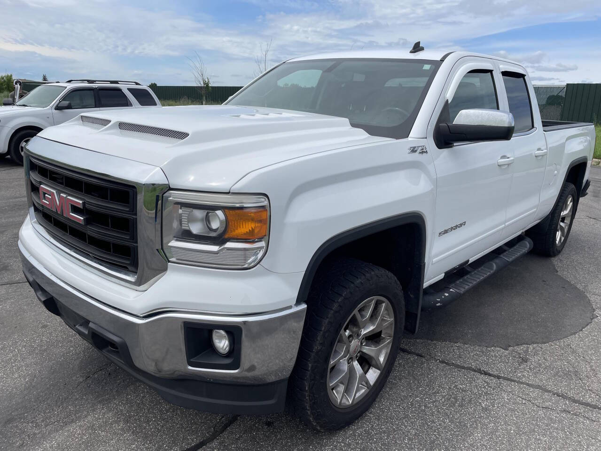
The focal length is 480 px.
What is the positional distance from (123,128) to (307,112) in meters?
1.32

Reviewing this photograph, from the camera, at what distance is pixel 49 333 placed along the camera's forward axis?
10.9 feet

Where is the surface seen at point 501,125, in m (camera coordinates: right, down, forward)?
(1.12, -0.56, 2.67)

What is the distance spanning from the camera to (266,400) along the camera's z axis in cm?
201

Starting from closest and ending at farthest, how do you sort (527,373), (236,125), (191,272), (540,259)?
(191,272) < (236,125) < (527,373) < (540,259)

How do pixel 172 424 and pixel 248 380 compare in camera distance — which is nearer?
pixel 248 380

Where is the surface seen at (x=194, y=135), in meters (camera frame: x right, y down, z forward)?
(-0.46, -0.39, 2.06)

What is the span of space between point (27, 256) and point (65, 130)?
700 mm

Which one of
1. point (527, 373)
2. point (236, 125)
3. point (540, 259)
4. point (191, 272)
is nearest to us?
point (191, 272)

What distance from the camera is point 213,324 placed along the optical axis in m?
1.80

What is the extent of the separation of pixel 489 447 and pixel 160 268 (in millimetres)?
1820

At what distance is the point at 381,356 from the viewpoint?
101 inches

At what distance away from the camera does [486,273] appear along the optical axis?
356 centimetres

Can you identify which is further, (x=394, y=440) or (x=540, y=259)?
(x=540, y=259)

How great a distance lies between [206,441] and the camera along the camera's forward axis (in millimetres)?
2338

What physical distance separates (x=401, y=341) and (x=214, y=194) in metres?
2.08

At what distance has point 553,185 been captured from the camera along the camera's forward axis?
4538 mm

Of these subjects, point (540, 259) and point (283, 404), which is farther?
point (540, 259)

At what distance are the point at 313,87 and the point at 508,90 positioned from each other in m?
1.60

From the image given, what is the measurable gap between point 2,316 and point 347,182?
9.68 ft

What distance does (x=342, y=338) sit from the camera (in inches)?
90.6

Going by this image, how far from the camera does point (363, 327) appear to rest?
7.93 feet

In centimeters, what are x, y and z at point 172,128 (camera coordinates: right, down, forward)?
(-58, -44, 215)
